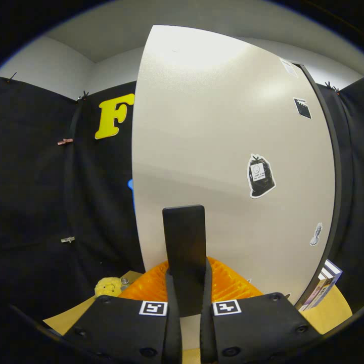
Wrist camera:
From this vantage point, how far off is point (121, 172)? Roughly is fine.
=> 783 millimetres
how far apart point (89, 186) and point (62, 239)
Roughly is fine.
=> 380 millimetres
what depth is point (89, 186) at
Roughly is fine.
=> 800 millimetres
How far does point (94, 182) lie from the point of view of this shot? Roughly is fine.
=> 800 millimetres
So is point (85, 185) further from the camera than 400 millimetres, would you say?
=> Yes
